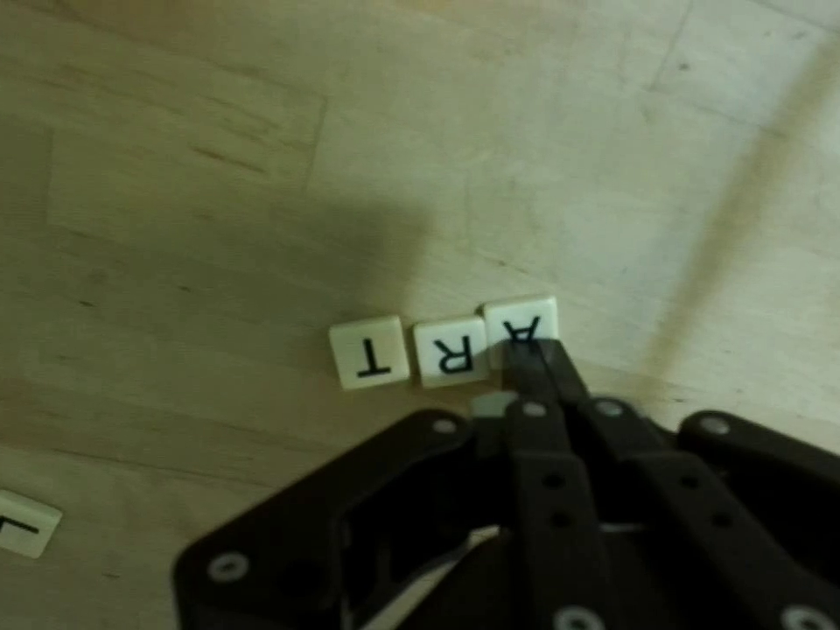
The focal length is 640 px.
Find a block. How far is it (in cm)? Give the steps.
Pixel: (521, 311)
Opposite edges: (487, 336), (557, 326)
Apparent size = sqrt((557 - 487)^2 + (336 - 326)^2) = 71 px
Physical size: about 1.9 cm
Distance = focal length * physical size / apparent size = 640 * 1.9 / 71 = 17.1 cm
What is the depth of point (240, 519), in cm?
9.5
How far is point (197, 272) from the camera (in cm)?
15.9
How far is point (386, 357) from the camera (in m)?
0.17
